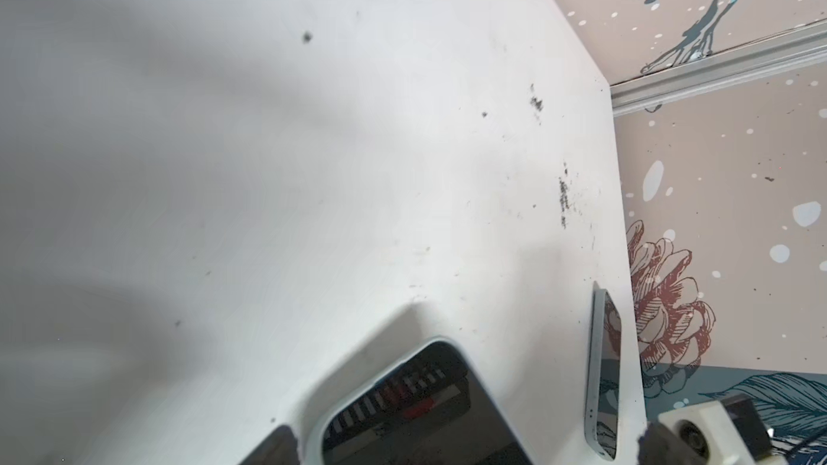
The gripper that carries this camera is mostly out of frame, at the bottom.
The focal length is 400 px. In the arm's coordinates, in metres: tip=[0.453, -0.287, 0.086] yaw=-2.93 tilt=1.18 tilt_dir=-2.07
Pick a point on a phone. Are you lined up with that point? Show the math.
Phone: at (601, 411)
Going straight down, the gripper lands at: (282, 423)
Gap right in the image: about 0.332 m
Gap up in the image: about -0.030 m, after correcting for the viewing angle (in raw pixels, the point is above the landing spot)
Image right, in the arm's axes = (cos(yaw), sin(yaw)) = (cos(-2.93), sin(-2.93)) = (-0.978, -0.210)
Image up, in the arm's axes = (-sin(yaw), cos(yaw)) = (0.210, -0.978)
Move = gap right * image right + gap up * image up = 0.332 * (-0.978, -0.210) + (-0.030) * (0.210, -0.978) = (-0.331, -0.040) m
Goal = tip + move = (0.453, -0.287) + (-0.331, -0.040) = (0.122, -0.327) m
Distance to move = sqrt((-0.331)^2 + (-0.040)^2) = 0.333 m
Lined up (within 0.02 m)? 0.333 >= 0.02, so no
